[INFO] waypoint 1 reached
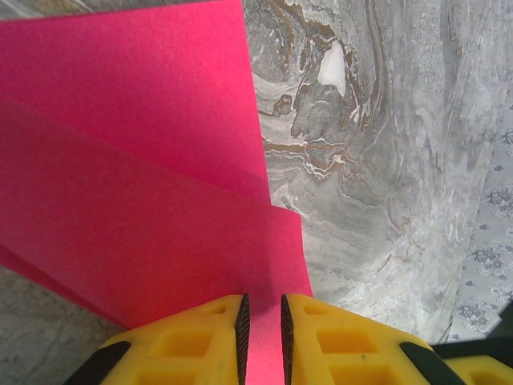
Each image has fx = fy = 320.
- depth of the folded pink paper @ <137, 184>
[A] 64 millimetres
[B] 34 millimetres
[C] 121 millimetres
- A
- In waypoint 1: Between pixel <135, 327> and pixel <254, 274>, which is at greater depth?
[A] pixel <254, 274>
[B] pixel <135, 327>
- A
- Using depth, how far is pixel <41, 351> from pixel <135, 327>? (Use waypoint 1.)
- 18 millimetres
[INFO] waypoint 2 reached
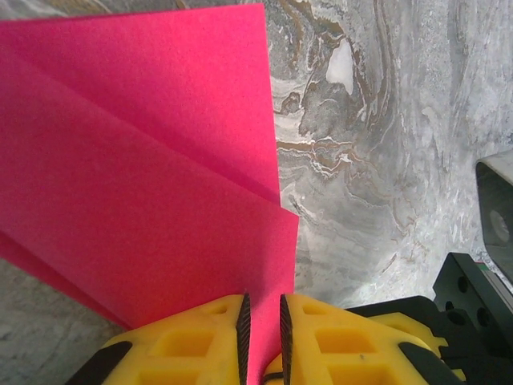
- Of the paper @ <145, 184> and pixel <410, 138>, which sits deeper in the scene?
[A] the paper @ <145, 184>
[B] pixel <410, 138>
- B
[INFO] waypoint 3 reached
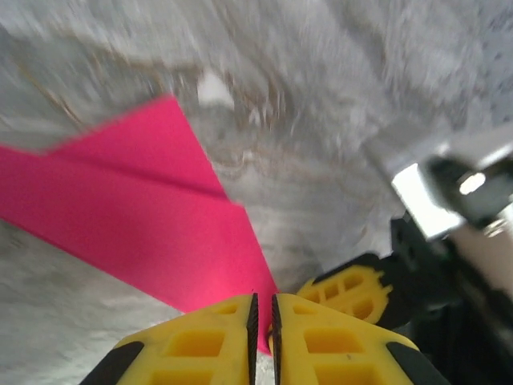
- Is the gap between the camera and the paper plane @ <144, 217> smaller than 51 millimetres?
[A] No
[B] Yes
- A
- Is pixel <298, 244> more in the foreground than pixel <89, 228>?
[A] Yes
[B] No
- B
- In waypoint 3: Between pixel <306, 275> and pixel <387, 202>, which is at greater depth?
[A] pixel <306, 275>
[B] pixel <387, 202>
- B
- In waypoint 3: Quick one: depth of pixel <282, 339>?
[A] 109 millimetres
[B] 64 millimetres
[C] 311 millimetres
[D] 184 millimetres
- B
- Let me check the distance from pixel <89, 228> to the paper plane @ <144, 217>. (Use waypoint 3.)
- 20 millimetres
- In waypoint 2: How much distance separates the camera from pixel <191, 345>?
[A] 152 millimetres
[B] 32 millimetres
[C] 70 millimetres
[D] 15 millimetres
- C
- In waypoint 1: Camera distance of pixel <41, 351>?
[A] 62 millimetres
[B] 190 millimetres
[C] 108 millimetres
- A
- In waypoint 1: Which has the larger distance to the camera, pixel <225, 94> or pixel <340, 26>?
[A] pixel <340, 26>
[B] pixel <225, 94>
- A
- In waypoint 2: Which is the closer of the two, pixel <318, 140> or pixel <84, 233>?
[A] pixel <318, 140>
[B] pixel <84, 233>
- B
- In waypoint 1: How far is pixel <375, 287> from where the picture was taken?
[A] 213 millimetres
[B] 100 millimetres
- A
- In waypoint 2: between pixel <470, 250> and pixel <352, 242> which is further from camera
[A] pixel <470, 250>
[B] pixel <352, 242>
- A
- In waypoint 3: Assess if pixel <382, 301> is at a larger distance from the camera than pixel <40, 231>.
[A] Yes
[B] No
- A
